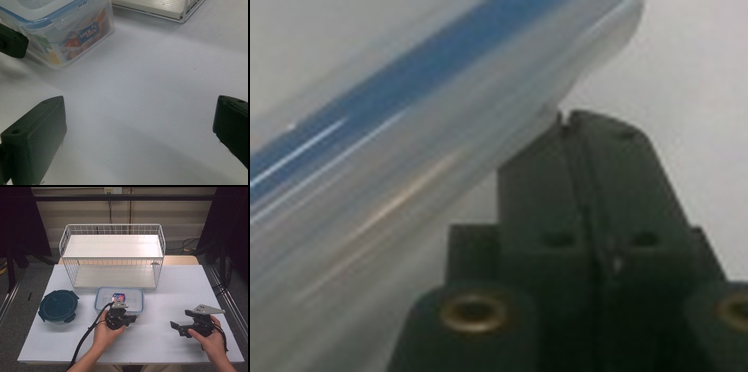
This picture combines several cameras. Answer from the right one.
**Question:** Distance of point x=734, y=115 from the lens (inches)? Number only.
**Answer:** 7.1

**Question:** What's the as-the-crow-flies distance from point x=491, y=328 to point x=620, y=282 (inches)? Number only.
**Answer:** 0.6

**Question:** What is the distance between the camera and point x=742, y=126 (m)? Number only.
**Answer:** 0.179

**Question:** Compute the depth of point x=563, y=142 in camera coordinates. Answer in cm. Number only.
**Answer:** 11.5

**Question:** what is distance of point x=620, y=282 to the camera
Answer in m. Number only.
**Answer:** 0.080

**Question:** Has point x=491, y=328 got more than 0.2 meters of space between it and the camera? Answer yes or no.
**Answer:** No.

